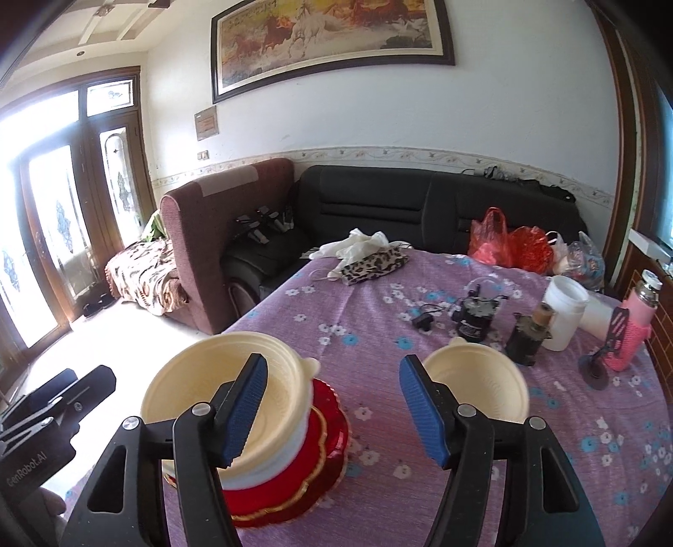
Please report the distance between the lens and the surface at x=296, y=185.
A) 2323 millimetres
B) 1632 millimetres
B
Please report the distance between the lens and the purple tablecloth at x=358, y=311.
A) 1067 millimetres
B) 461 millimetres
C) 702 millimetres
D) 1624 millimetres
B
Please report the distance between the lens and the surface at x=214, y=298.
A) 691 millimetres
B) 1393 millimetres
B
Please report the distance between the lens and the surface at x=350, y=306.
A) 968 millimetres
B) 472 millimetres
B
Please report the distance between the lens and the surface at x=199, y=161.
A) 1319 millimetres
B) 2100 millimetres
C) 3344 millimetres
B
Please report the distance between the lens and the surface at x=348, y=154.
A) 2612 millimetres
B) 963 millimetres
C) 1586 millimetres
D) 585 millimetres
C
